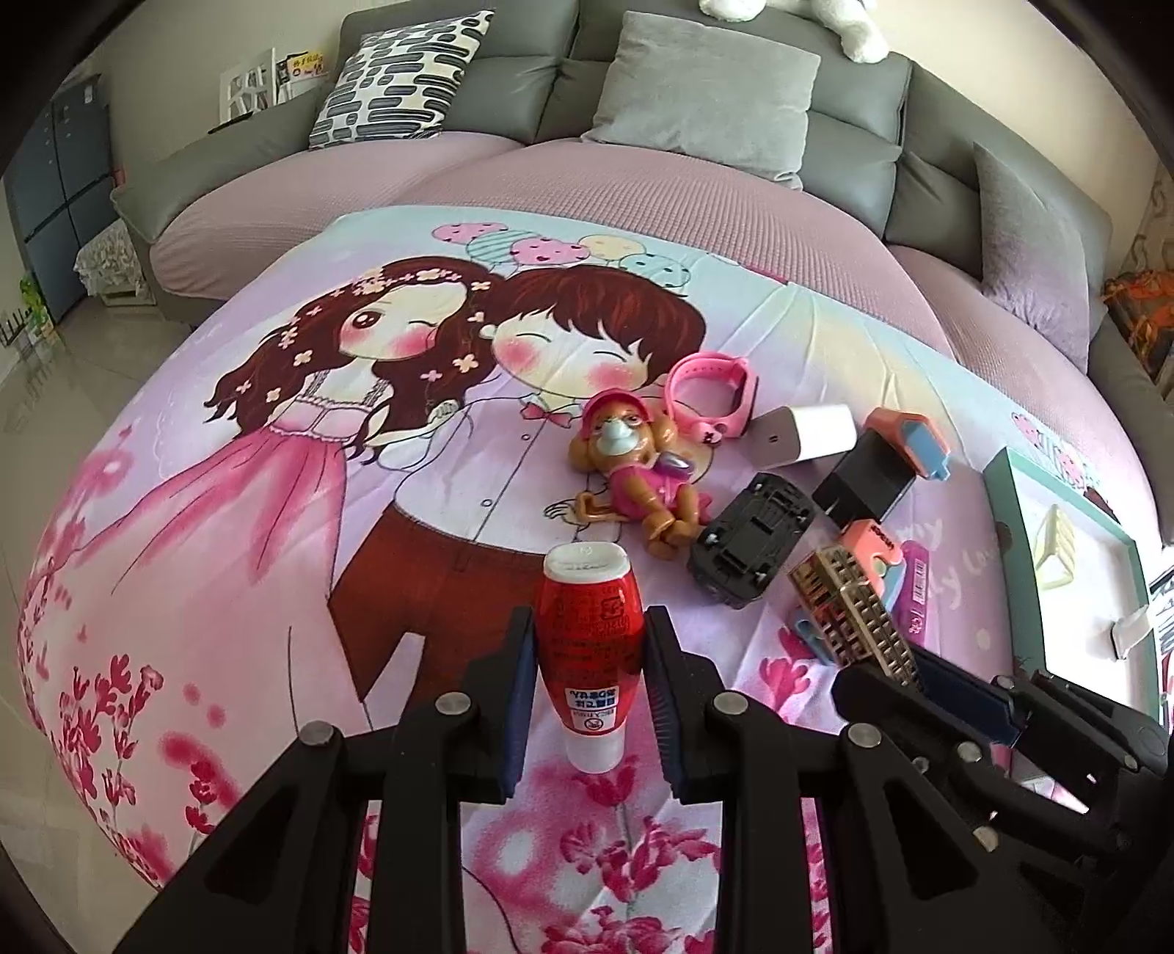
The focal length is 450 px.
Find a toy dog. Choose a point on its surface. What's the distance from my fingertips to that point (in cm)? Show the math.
Where the fingertips would meet: at (584, 623), depth ≈ 13.1 cm
Toy dog: at (625, 442), depth ≈ 18.6 cm
Ahead = object depth − fingertip depth = 18.6 − 13.1 = 5.5 cm
Right of the fingertips ≈ 1.7 cm
Down from the fingertips ≈ -6.1 cm
Total distance = √(ahead² + right² + down²) = √(5.5² + 1.7² + (-6.1)²) = 8.4 cm
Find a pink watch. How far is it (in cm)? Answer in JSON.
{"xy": [715, 365], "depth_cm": 24.2}
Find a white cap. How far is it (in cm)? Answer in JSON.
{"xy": [593, 753], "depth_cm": 11.9}
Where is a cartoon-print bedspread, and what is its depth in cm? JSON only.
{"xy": [320, 514], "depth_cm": 17.8}
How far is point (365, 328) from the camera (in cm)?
24.6
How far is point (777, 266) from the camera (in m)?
0.389
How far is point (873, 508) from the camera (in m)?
0.188
